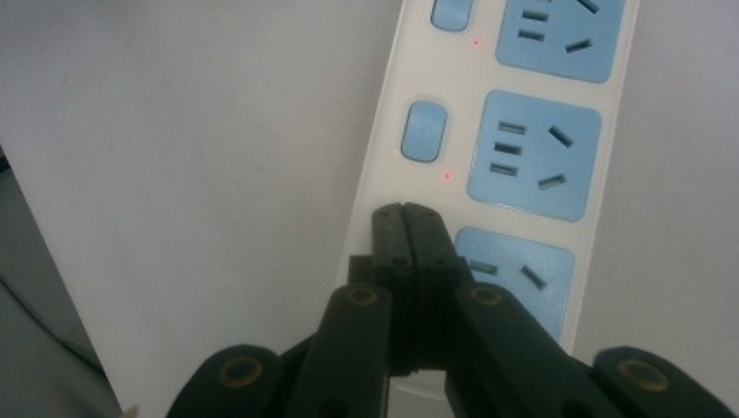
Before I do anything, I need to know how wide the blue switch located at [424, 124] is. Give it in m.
A grasp on the blue switch located at [424, 124] requires a jaw opening of about 0.010 metres.
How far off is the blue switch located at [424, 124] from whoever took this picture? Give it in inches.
Measured from the camera, the blue switch located at [424, 124] is 4.4 inches away.
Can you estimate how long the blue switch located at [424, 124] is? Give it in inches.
The span of the blue switch located at [424, 124] along its longest direction is 0.7 inches.
